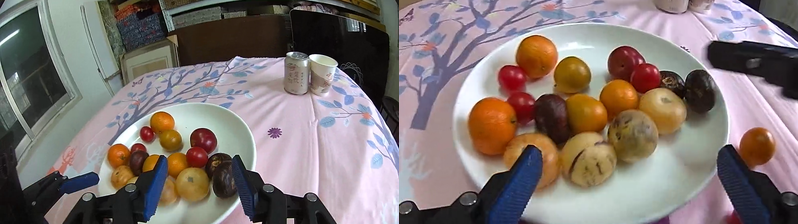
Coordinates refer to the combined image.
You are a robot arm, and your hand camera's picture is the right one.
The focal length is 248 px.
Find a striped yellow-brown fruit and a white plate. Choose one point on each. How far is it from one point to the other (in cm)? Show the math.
Striped yellow-brown fruit: pixel (632, 136), depth ≈ 17.5 cm
White plate: pixel (673, 193), depth ≈ 16.6 cm
Offset across the image ≈ 5.1 cm
Depth offset = 17.5 − 16.6 = 0.9 cm
Distance = √(offset across the image² + depth offset²) = √(5.1² + 0.9²) = 5.2 cm
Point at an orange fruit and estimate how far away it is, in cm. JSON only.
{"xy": [757, 146], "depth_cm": 19.9}
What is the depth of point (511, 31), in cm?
35.2
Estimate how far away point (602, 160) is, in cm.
16.5
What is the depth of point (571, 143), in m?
0.17
